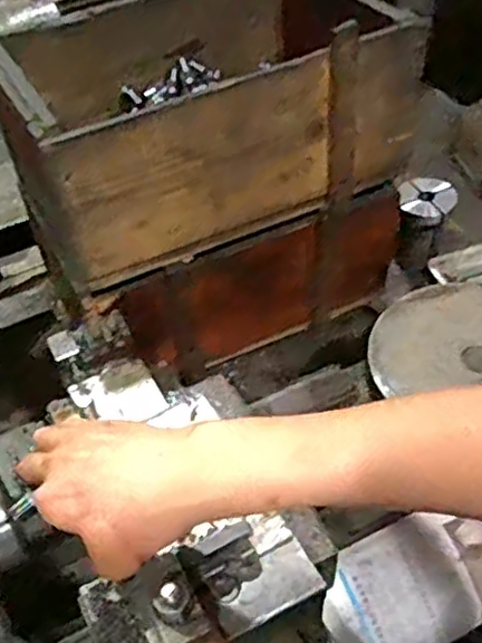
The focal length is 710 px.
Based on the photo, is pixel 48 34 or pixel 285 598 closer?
pixel 285 598

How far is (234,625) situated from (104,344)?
28.0 centimetres

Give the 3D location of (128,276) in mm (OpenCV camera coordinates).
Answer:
(-103, -40, 658)

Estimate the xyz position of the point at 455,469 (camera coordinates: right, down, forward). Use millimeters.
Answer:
(104, 72, 340)

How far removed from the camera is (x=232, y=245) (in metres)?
0.698

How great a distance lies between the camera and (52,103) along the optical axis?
2.499ft

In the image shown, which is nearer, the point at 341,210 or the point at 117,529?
the point at 117,529

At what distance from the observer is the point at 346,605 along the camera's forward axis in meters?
0.591

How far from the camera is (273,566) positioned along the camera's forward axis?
0.440m

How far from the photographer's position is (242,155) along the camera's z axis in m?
0.637

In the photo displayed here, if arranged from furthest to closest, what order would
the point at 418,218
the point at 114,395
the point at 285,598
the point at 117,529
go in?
the point at 418,218 → the point at 114,395 → the point at 285,598 → the point at 117,529

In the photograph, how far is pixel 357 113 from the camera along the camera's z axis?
660mm

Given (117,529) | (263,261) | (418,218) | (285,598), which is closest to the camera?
(117,529)

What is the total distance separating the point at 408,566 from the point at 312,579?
0.672 ft

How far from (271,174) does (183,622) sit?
0.417 m

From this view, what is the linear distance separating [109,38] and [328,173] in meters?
0.274

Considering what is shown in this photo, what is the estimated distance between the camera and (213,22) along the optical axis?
0.795 meters

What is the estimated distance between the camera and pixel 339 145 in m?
0.678

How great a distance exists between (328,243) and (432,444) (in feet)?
1.430

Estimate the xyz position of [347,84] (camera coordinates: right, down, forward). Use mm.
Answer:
(92, -202, 637)

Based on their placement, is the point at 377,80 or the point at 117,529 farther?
the point at 377,80

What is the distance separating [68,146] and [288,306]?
1.088 feet

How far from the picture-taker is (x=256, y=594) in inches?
16.91
